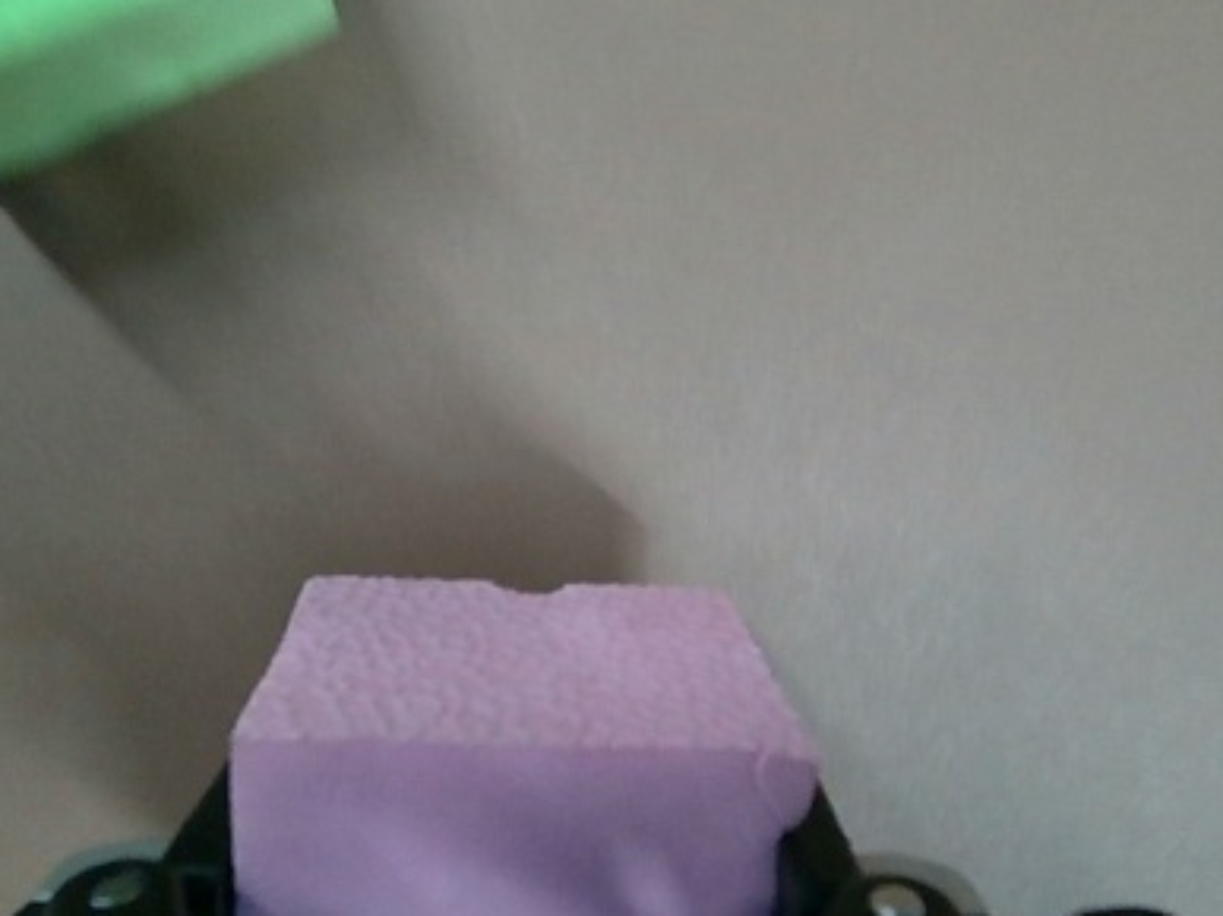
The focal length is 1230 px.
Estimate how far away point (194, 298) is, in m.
0.187
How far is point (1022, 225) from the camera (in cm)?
20.5
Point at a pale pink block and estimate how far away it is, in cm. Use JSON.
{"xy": [513, 803], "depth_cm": 12.0}
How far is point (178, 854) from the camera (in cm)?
12.4
